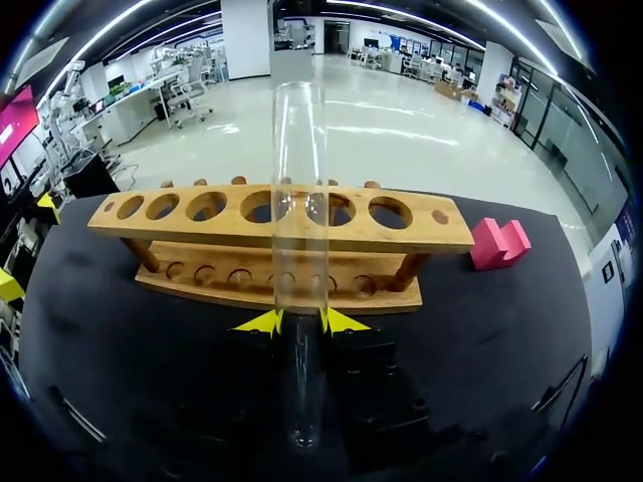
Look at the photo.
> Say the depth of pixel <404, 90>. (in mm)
Somewhere near 3297 mm.
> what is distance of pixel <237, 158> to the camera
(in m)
Roughly 1.666 m.
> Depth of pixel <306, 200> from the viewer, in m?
Estimated at 0.088 m.
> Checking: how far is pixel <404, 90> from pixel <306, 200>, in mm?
4765 mm or so.
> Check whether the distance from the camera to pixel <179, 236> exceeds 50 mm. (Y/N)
Y
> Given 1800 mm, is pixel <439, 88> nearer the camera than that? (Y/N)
N
